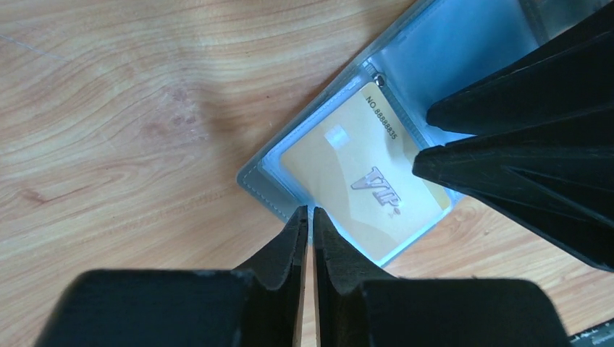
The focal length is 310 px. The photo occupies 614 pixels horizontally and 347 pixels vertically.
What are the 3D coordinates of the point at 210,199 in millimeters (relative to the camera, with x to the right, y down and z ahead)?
(-50, 11, 153)

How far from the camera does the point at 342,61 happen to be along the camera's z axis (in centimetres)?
14.1

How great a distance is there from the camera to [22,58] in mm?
116

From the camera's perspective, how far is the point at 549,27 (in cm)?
15.2

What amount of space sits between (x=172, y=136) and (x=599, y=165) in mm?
153

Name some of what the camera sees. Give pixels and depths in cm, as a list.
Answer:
- tan credit card (363,181): 15.8 cm

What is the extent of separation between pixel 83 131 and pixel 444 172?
0.152 meters

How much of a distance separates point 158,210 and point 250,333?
13.1 centimetres

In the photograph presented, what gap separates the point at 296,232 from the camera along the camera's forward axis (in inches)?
4.26

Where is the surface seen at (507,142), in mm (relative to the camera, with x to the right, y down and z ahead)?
(66, -11, 105)

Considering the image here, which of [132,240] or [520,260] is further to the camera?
[520,260]

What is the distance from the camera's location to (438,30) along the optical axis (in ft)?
0.469

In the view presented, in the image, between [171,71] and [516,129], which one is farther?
[171,71]

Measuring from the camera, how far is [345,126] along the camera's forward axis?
147mm

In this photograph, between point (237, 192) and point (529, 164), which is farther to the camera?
point (237, 192)

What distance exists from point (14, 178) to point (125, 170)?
0.043m

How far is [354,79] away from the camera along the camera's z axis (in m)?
0.142

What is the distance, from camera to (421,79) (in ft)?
0.491
